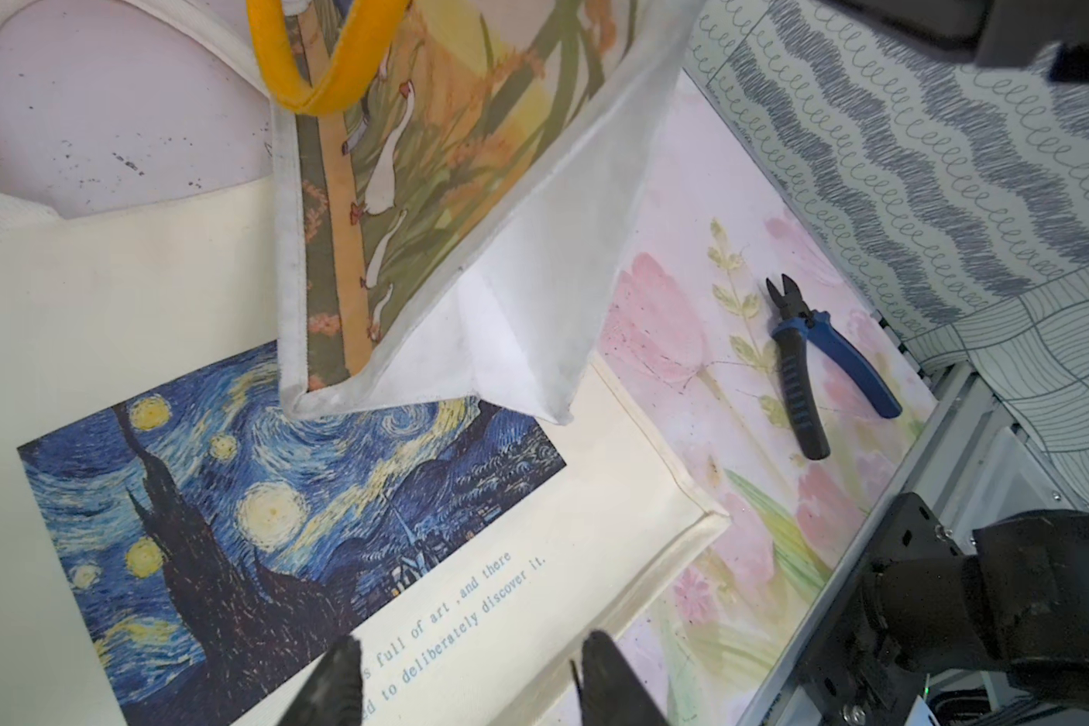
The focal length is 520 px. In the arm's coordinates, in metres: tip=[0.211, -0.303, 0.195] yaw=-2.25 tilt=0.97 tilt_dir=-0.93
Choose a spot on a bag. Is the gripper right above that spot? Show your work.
Bag: at (91, 551)
Going straight down, the gripper lands at: (341, 652)
Error right in the image: about -0.109 m
Error up in the image: about 0.037 m
Image right, in the arm's axes = (cos(yaw), sin(yaw)) = (cos(-2.25), sin(-2.25)) = (-0.628, -0.778)
Image up, in the arm's axes = (-sin(yaw), cos(yaw)) = (0.778, -0.628)
Move = error right * image right + error up * image up = -0.109 * (-0.628, -0.778) + 0.037 * (0.778, -0.628) = (0.097, 0.062) m
New position = tip + move = (0.211, -0.303) + (0.097, 0.062) = (0.308, -0.241) m
Length of the move = sqrt(0.097^2 + 0.062^2) = 0.115 m
Lined up (within 0.02 m)? 0.115 >= 0.02, so no
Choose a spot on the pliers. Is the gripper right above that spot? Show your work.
Pliers: at (804, 325)
Going straight down, the gripper lands at: (341, 652)
Error right in the image: about 0.348 m
Error up in the image: about 0.220 m
Image right, in the arm's axes = (cos(yaw), sin(yaw)) = (cos(-2.25), sin(-2.25)) = (-0.628, -0.778)
Image up, in the arm's axes = (-sin(yaw), cos(yaw)) = (0.778, -0.628)
Move = error right * image right + error up * image up = 0.348 * (-0.628, -0.778) + 0.220 * (0.778, -0.628) = (-0.047, -0.409) m
New position = tip + move = (0.211, -0.303) + (-0.047, -0.409) = (0.164, -0.712) m
Length of the move = sqrt((-0.047)^2 + (-0.409)^2) = 0.412 m
Lined up (within 0.02 m)? 0.412 >= 0.02, so no
